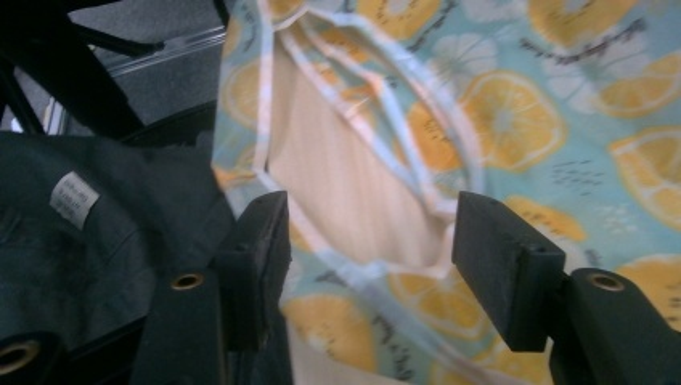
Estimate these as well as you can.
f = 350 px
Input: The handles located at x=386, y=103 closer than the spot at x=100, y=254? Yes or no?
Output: yes
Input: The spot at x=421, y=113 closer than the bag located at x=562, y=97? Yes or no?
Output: no
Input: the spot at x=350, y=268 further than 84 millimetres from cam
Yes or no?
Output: yes
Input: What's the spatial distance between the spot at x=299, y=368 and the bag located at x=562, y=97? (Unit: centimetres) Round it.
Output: About 17 centimetres, straight-line.
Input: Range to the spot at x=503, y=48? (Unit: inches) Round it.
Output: It's 7 inches away.
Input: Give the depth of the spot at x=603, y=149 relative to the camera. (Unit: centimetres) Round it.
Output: 15 centimetres from the camera.
